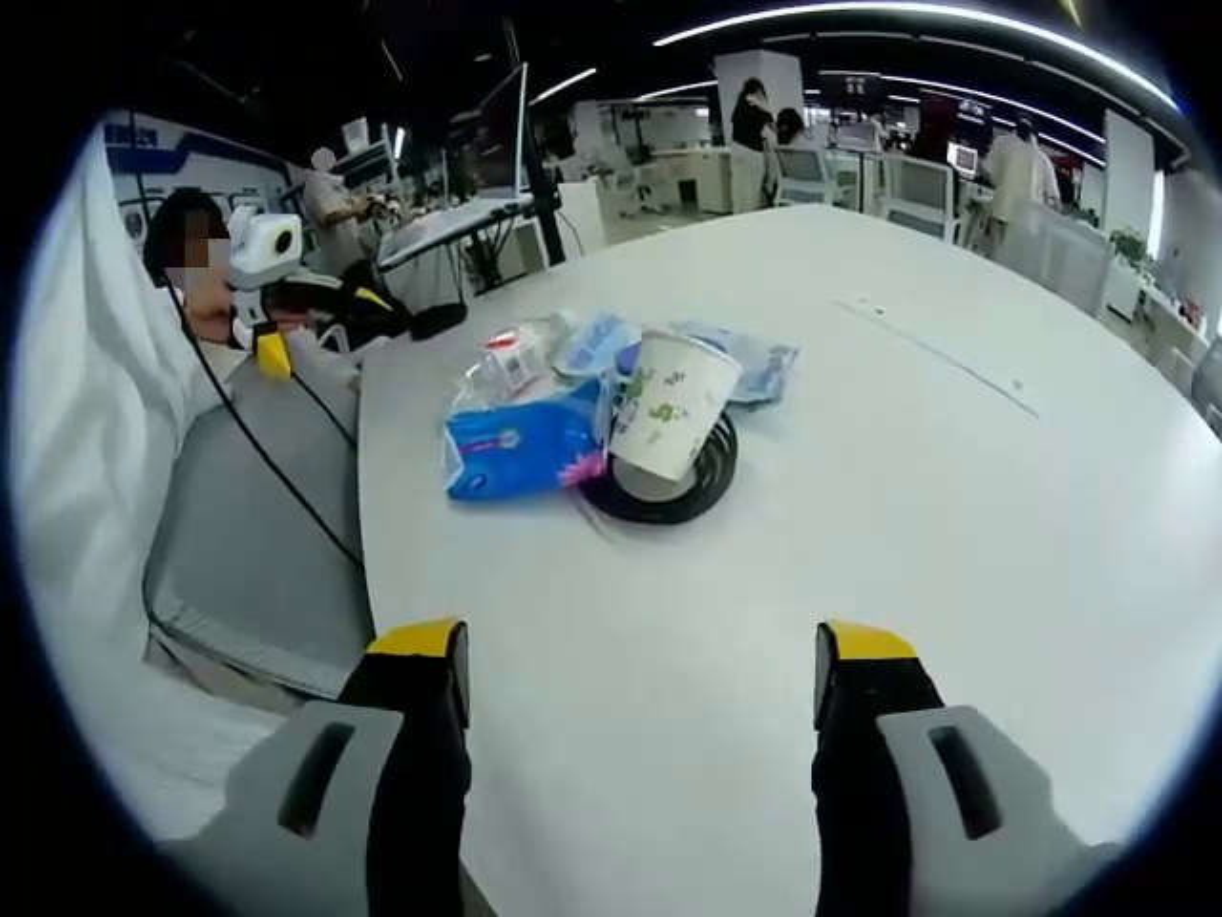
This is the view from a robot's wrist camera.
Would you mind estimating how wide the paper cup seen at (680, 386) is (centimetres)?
5.5 centimetres or so.
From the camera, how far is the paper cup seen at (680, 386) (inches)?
9.0 inches, roughly.
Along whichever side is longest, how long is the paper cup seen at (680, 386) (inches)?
I'd say 3.1 inches.
